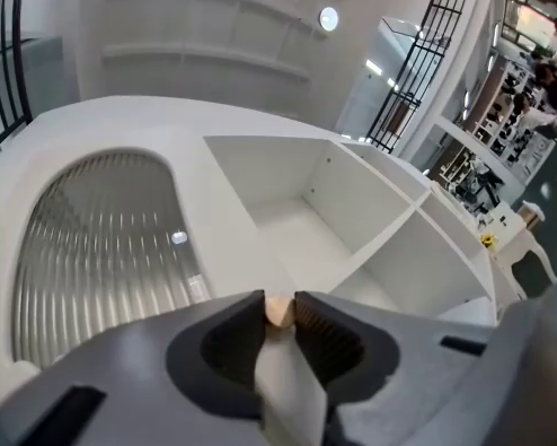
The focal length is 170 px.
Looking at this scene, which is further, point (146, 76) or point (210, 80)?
point (210, 80)

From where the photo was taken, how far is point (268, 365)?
0.090 metres

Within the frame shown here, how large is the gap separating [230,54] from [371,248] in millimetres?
4931

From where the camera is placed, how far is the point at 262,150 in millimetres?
379

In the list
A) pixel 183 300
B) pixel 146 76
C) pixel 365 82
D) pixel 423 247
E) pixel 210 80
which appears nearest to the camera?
pixel 183 300

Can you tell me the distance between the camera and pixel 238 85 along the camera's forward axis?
355.3cm

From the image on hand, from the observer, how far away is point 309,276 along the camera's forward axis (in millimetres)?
435

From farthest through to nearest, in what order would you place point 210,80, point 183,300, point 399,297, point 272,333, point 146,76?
point 210,80 → point 146,76 → point 399,297 → point 183,300 → point 272,333

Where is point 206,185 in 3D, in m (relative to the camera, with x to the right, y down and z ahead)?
(-0.079, -0.040, 0.177)

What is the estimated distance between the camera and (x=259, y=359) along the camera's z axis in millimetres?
91

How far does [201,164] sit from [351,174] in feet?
1.363

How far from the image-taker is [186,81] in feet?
9.443

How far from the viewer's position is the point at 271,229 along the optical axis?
1.640 ft

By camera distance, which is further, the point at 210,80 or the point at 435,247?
the point at 210,80

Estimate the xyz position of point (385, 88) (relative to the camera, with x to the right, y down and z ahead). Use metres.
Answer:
(3.709, -4.593, 4.245)

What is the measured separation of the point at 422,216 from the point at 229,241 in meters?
0.428

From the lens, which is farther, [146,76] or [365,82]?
[365,82]

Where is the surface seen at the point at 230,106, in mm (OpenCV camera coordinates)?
(-436, -1030, 1290)

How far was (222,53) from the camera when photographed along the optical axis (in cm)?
274.4

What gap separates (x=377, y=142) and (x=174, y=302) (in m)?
5.318

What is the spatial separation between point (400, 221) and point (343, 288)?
241mm

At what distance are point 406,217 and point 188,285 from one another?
1.532 feet

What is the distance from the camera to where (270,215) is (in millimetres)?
536
